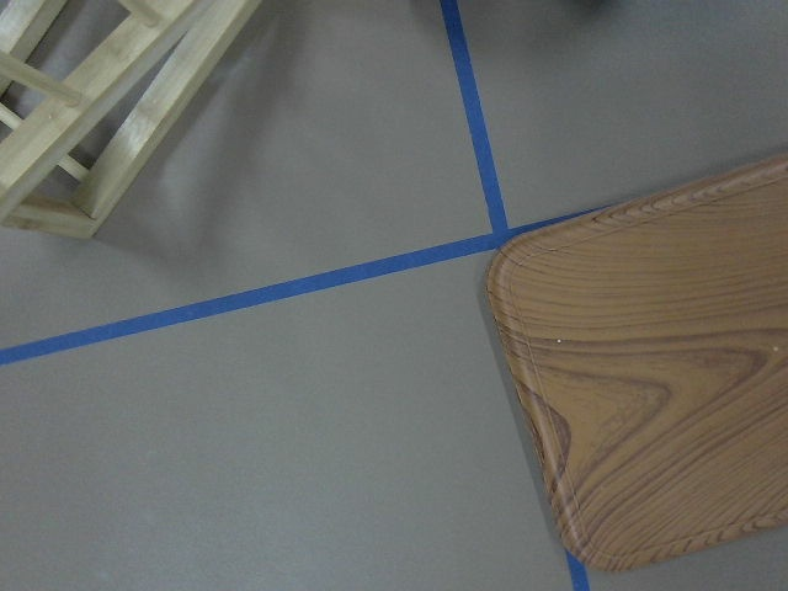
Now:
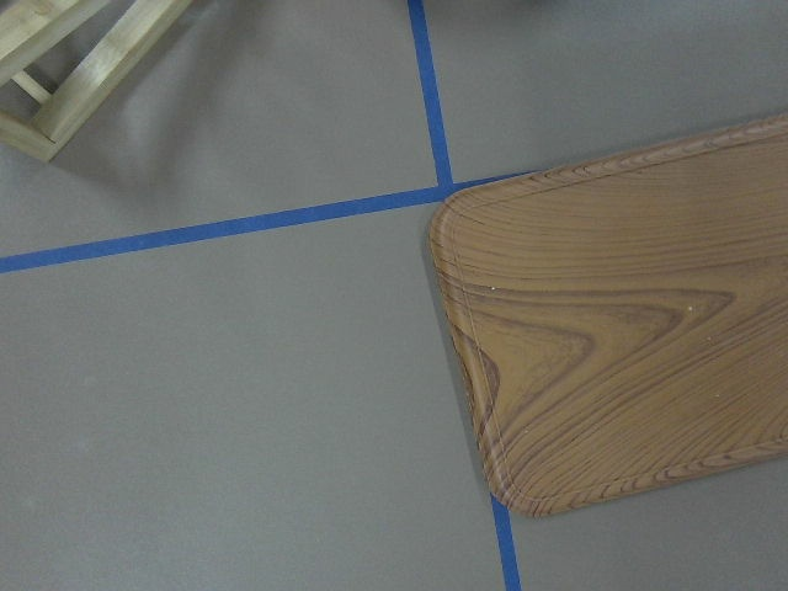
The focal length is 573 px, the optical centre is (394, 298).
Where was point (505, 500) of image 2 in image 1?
[582, 558]
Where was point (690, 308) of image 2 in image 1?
[775, 348]
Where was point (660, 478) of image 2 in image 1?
[747, 529]
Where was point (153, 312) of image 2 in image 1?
[208, 382]
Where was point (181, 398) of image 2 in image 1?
[243, 467]
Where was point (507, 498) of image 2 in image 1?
[584, 556]
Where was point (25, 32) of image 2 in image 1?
[56, 128]
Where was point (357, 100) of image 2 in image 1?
[401, 147]
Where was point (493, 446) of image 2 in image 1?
[566, 504]
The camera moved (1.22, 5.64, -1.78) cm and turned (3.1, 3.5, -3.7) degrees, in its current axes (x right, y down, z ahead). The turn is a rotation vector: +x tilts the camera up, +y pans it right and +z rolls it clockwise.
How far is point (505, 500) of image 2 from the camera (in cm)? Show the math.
In image 1: (582, 558)
Lens distortion: small
Corrected for the turn = (582, 558) rotated by (-3.1, -3.5, 3.7) degrees = (530, 602)
Shift in y = 602 - 500 = 102 px
Pixels from centre = 602 - 298 = 304 px
Depth = (focal length * move down - pixels from centre * move ahead) / shift = (573 * 5.64 - 304 * (-1.78)) / 102 = (3231.72 - (-541.12)) / 102 = 3772.84 / 102 = 37.0 cm
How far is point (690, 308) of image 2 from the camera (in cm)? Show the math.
In image 1: (775, 348)
Lens distortion: small
Corrected for the turn = (775, 348) rotated by (-3.1, -3.5, 3.7) degrees = (724, 400)
Shift in y = 400 - 308 = 92 px
Pixels from centre = 400 - 298 = 102 px
Depth = (focal length * move down - pixels from centre * move ahead) / shift = (573 * 5.64 - 102 * (-1.78)) / 92 = (3231.72 - (-181.56)) / 92 = 3413.28 / 92 = 37.1 cm
